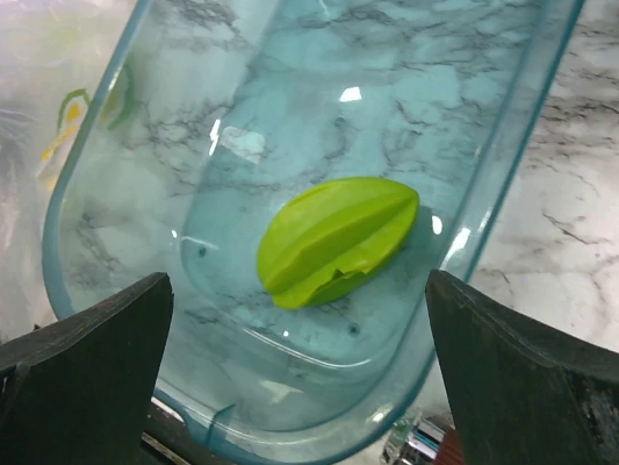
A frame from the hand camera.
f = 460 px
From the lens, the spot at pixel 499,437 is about 9.1cm away.
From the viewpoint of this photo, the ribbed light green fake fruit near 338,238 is 23.7cm away.
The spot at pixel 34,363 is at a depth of 7.9cm.
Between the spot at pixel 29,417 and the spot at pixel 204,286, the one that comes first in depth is the spot at pixel 29,417.
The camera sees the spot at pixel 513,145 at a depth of 17.4cm.
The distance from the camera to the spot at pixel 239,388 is 29.5cm.
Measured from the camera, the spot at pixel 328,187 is 24.9cm away.
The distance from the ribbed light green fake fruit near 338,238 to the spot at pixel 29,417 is 17.4cm.
